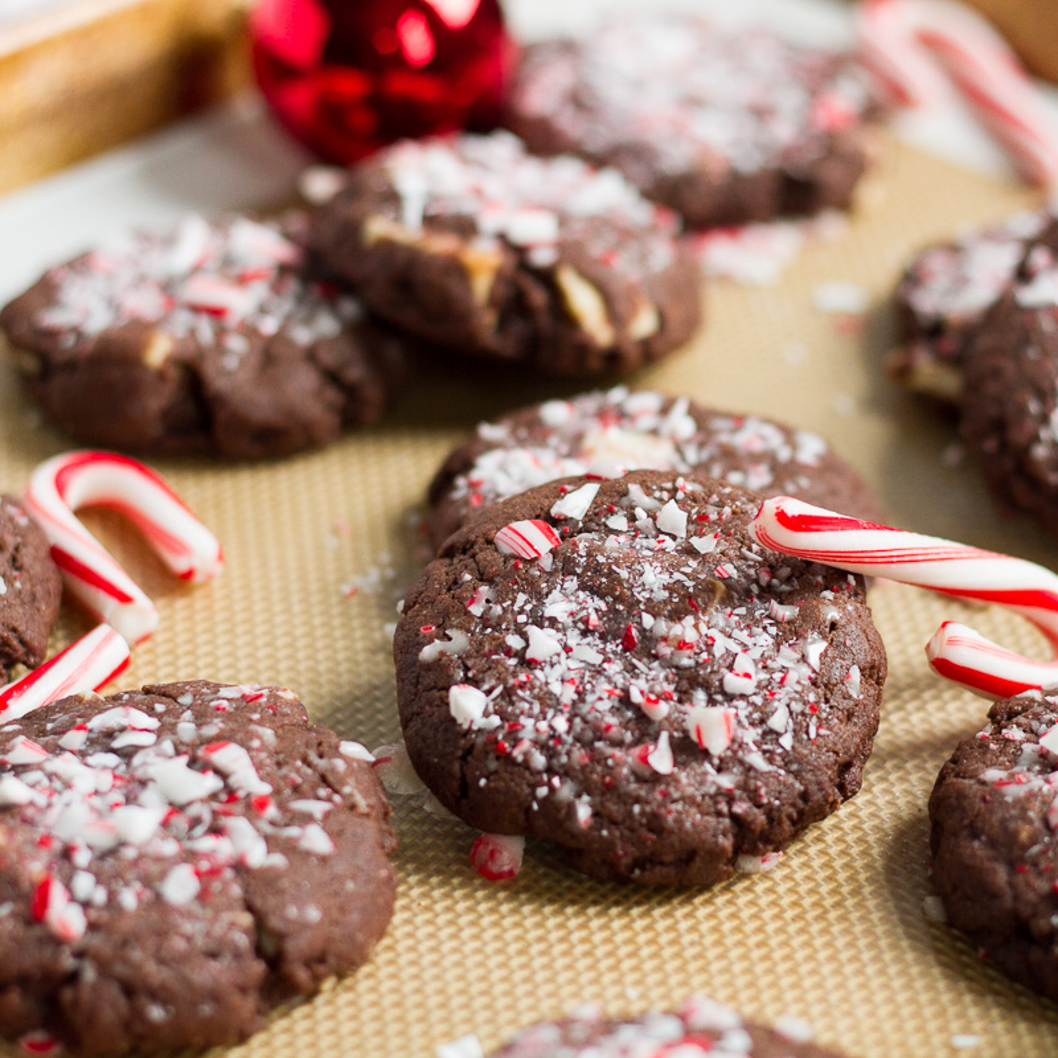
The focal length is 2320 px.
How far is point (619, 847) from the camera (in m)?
0.331
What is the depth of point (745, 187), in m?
0.464
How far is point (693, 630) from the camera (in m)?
0.342
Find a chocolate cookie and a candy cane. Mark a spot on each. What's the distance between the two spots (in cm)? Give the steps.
Chocolate cookie: at (638, 676), depth ≈ 33.9 cm
Candy cane: at (956, 582), depth ≈ 35.6 cm
Difference across the image ≈ 5.1 cm
Depth difference = 35.6 - 33.9 = 1.7 cm
Total distance = √(difference across the image² + depth difference²) = √(5.1² + 1.7²) = 5.4 cm
